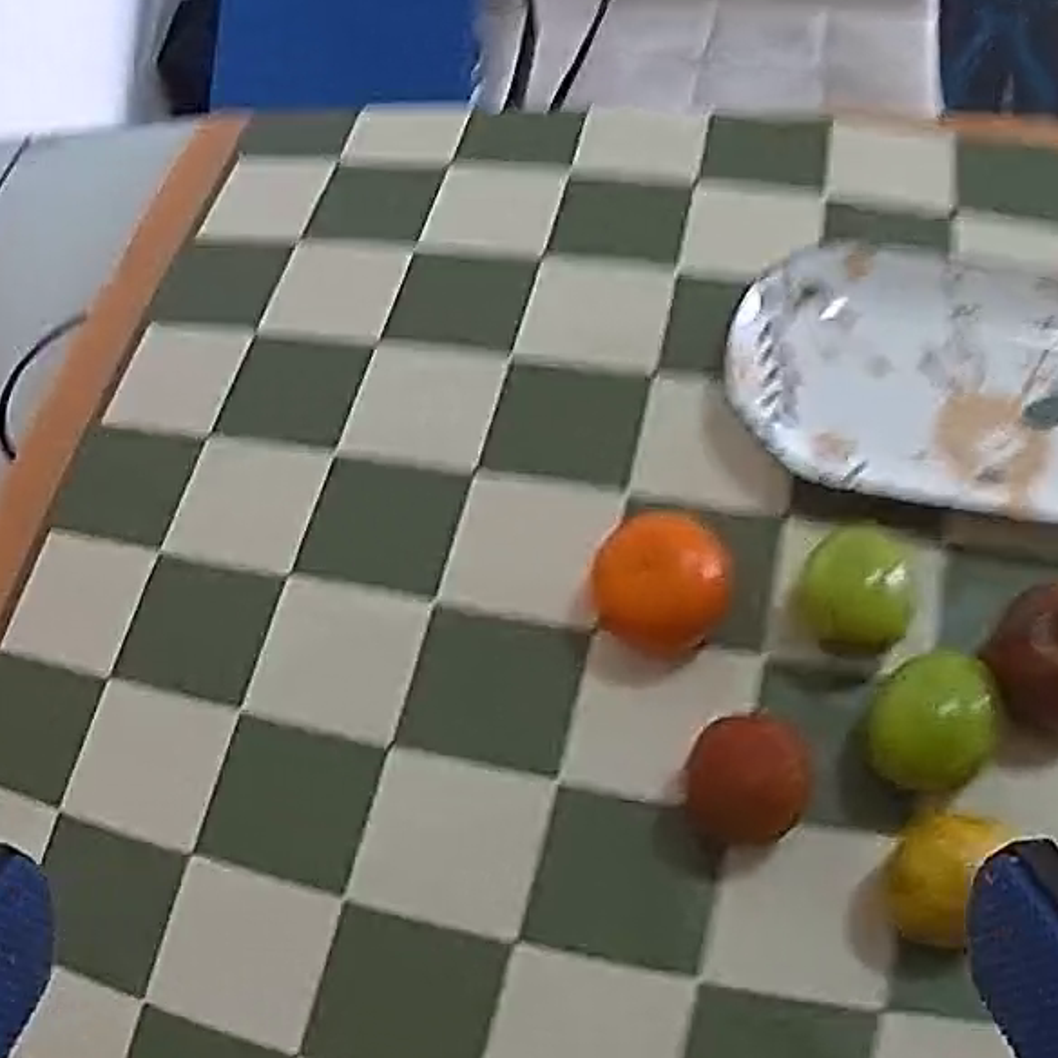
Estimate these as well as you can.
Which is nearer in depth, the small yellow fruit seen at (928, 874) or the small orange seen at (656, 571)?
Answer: small yellow fruit
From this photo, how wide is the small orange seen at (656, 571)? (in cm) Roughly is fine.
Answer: 6
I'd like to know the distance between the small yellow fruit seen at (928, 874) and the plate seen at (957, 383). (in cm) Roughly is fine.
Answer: 27
